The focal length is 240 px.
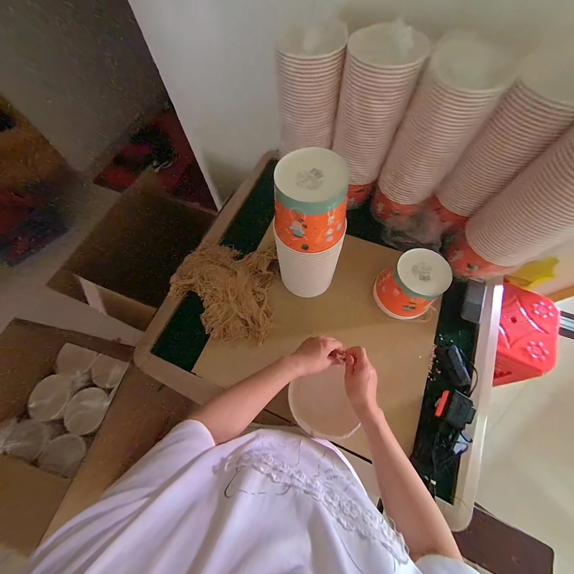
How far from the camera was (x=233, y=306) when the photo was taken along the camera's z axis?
2.253 feet

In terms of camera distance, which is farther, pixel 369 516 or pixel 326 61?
pixel 326 61

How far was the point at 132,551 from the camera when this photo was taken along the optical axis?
186mm

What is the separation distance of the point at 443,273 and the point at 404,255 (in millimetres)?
102

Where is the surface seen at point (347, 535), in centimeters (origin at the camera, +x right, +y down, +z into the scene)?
(6.5, 26.6, 25.8)

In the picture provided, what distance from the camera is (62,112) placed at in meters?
0.377

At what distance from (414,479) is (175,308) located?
69.9 cm

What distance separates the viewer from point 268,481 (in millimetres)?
290

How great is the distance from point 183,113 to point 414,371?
131.1cm

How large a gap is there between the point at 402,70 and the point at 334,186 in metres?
0.316

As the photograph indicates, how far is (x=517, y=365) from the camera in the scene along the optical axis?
0.877 m

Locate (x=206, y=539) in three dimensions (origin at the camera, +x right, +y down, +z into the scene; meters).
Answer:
(-0.071, 0.221, 0.212)

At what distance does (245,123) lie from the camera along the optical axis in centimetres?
118.7

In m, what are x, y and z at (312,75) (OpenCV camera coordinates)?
(0.058, -0.482, 0.551)

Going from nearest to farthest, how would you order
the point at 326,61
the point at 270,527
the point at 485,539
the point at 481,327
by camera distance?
1. the point at 270,527
2. the point at 326,61
3. the point at 481,327
4. the point at 485,539

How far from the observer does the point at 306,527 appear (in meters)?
0.256

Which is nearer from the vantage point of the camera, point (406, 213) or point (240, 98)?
point (406, 213)

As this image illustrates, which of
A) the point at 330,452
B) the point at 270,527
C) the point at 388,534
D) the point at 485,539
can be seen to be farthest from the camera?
the point at 485,539

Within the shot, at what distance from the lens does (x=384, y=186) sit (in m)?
0.711

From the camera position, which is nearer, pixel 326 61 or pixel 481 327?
pixel 326 61

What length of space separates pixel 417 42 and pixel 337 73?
0.538ft

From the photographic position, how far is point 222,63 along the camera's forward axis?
0.988m

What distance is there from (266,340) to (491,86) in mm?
745
